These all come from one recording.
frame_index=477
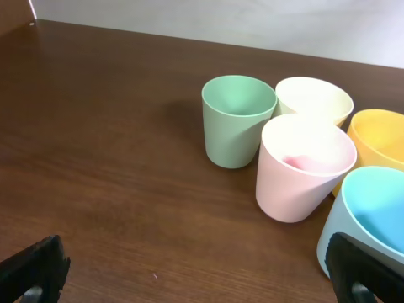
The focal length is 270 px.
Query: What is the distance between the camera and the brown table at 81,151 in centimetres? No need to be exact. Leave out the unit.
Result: 33
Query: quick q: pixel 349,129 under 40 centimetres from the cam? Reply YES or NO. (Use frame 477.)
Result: YES
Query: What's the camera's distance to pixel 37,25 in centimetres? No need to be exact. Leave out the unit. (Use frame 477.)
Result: 61
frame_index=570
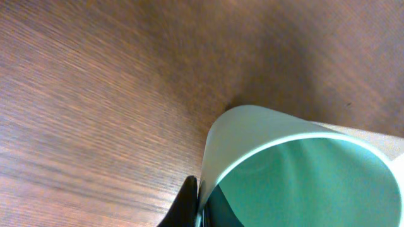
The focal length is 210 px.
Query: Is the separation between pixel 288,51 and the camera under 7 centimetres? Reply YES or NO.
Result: NO
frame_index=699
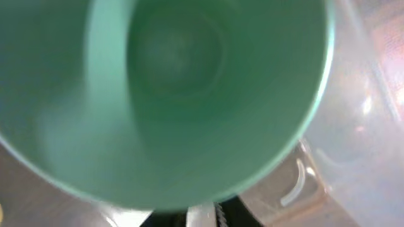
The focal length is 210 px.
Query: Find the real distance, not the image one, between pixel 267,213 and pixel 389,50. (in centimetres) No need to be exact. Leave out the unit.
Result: 14
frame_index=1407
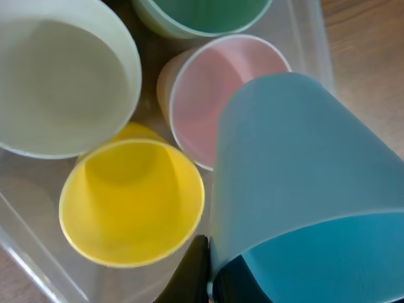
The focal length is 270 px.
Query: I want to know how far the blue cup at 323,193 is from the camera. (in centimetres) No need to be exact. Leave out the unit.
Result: 7
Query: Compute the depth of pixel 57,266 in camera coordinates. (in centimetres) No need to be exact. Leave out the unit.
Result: 24
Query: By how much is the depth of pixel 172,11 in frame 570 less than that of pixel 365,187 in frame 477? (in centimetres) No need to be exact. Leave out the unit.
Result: 8
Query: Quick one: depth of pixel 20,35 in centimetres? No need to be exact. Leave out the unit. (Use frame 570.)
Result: 12
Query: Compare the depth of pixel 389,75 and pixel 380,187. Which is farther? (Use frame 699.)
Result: pixel 380,187
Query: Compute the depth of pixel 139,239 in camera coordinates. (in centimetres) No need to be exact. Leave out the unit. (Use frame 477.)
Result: 25
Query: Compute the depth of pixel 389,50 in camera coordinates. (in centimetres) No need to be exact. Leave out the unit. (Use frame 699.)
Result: 12
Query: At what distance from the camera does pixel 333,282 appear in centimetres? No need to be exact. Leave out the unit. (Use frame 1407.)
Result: 11
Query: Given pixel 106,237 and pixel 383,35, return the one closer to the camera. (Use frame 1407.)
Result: pixel 106,237
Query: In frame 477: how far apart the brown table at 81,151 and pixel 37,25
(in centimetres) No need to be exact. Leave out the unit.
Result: 46
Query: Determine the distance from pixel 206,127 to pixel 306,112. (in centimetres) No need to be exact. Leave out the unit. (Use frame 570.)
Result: 9
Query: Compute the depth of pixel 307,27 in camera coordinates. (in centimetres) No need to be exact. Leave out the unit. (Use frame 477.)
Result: 53
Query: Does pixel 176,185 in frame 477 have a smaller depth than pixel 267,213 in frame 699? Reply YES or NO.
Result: NO
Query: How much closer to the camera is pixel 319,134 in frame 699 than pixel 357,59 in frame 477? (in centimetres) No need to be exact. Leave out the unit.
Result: 40
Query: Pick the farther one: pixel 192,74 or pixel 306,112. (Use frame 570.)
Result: pixel 306,112
